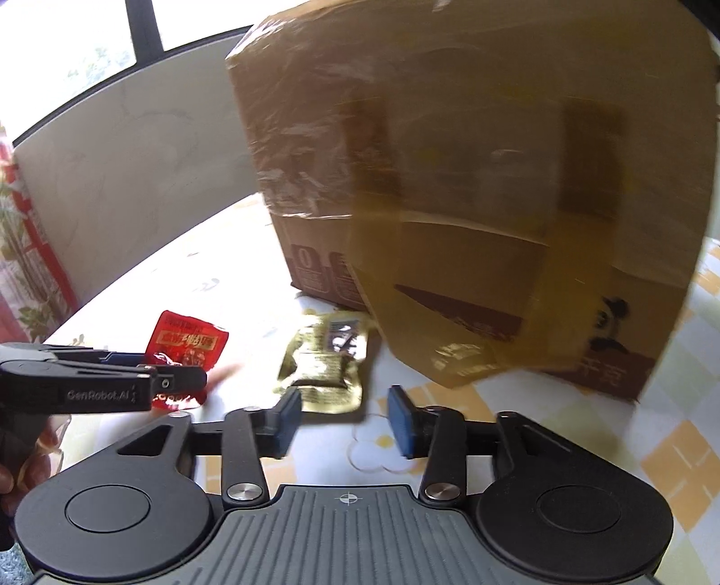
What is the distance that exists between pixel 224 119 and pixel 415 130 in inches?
41.44

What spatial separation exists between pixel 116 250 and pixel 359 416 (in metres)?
1.182

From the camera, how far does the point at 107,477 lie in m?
0.051

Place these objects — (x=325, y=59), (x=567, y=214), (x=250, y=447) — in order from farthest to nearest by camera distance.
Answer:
1. (x=325, y=59)
2. (x=567, y=214)
3. (x=250, y=447)

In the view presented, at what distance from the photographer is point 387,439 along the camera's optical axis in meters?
0.171

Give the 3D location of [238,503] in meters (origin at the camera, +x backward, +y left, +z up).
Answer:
(-0.054, 0.021, -0.036)

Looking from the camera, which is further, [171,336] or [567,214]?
[171,336]

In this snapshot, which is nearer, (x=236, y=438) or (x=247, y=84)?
(x=236, y=438)

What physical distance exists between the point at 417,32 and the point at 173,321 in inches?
8.99

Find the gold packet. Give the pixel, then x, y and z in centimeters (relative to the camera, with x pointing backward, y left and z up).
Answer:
[326,371], at (-20.4, 1.3, -3.5)

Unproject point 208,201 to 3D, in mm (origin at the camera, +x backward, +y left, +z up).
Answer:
(-1045, 481, 387)

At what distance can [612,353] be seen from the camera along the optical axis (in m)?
0.138

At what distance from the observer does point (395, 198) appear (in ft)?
0.567

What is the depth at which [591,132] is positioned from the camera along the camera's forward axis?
91mm

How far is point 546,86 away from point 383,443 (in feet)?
0.607

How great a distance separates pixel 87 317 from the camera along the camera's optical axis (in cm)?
37.4

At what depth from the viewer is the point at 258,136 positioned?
0.212 m

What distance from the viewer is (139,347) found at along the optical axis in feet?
0.944
